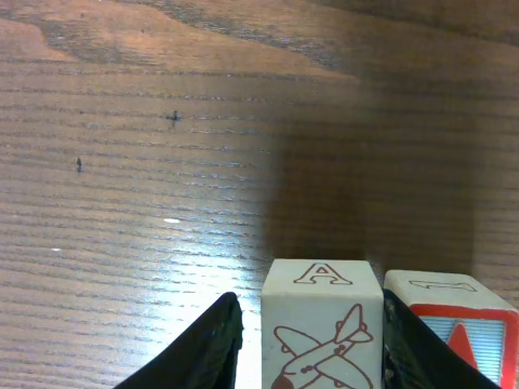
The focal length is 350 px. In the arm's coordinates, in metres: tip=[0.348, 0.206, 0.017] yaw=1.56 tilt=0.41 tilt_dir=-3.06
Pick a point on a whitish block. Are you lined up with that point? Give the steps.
Whitish block: at (322, 297)
Going straight down, the gripper lands at: (300, 321)
Error right in the picture ≈ 0.005 m
Error up in the picture ≈ 0.009 m
Picture right, in the arm's axes = (cos(yaw), sin(yaw)) = (cos(1.56), sin(1.56)) = (0.011, 1.000)
Picture up, in the arm's axes = (-sin(yaw), cos(yaw)) = (-1.000, 0.011)
Move = error right × picture right + error up × picture up = 0.005 × (0.011, 1.000) + 0.009 × (-1.000, 0.011) = (-0.009, 0.005) m
Target = tip + move = (0.348, 0.206) + (-0.009, 0.005) = (0.339, 0.211) m
Length of the move = √((-0.009)² + 0.005²) = 0.010 m
Lined up (within 0.02 m)? 0.010 < 0.02, so yes
